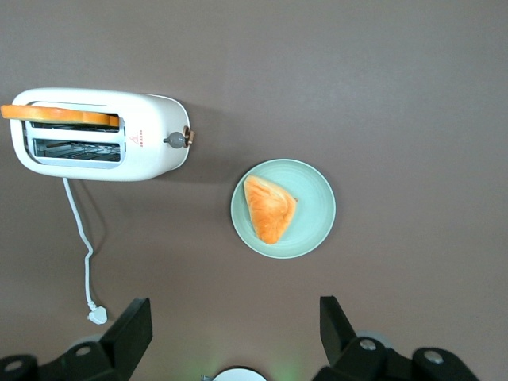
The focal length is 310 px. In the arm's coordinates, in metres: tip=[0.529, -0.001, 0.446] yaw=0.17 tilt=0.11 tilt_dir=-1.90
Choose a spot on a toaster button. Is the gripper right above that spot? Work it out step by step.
Toaster button: at (172, 140)
Where the gripper would land: (265, 167)
Offset right in the image: about -0.130 m
Offset up in the image: about 0.062 m
Image right, in the arm's axes = (cos(yaw), sin(yaw)) = (cos(0.17), sin(0.17)) = (0.986, 0.169)
Image up, in the arm's axes = (-sin(yaw), cos(yaw)) = (-0.169, 0.986)
Move = offset right * image right + offset up * image up = -0.130 * (0.986, 0.169) + 0.062 * (-0.169, 0.986) = (-0.139, 0.039) m
New position = tip + move = (0.529, -0.001) + (-0.139, 0.039) = (0.390, 0.038) m
Distance to move = sqrt((-0.139)^2 + 0.039^2) = 0.144 m
Lined up (within 0.02 m)? 0.144 >= 0.02, so no
